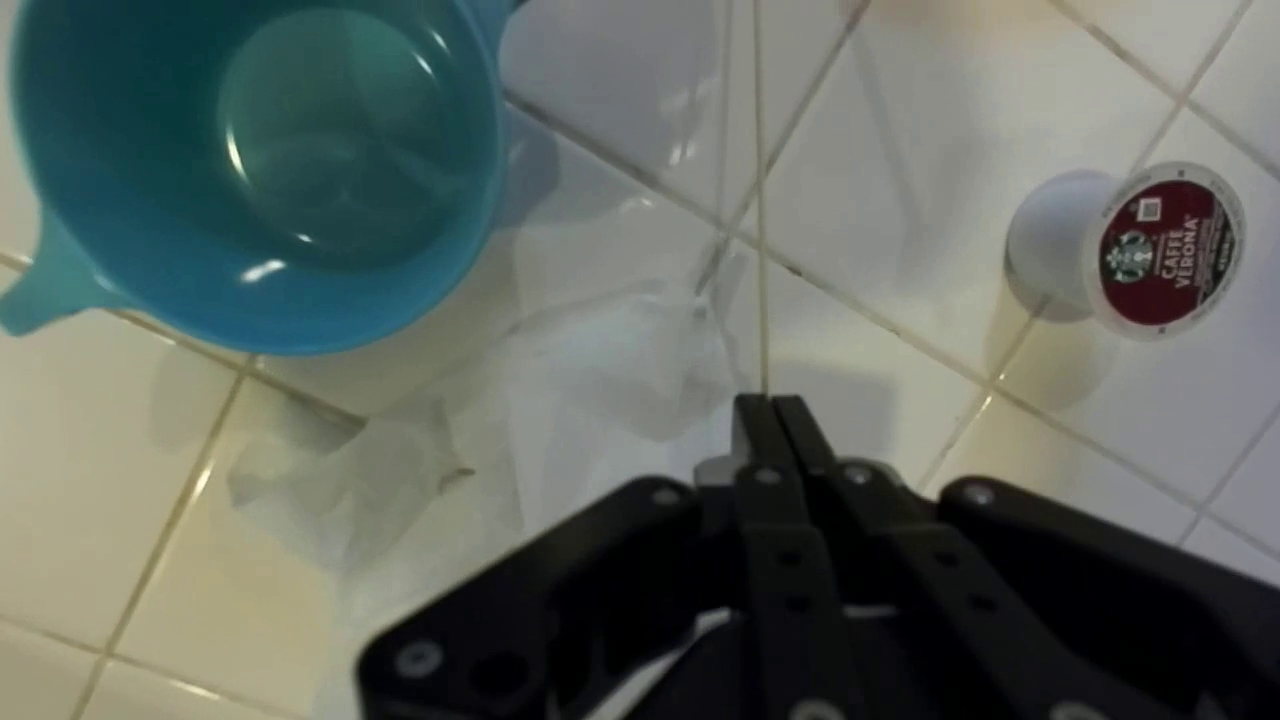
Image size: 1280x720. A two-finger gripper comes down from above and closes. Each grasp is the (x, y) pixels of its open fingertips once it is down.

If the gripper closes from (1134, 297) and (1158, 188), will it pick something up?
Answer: No

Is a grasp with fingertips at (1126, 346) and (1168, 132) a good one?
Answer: Yes

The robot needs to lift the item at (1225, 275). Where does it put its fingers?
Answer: [[1058, 351], [1125, 126]]

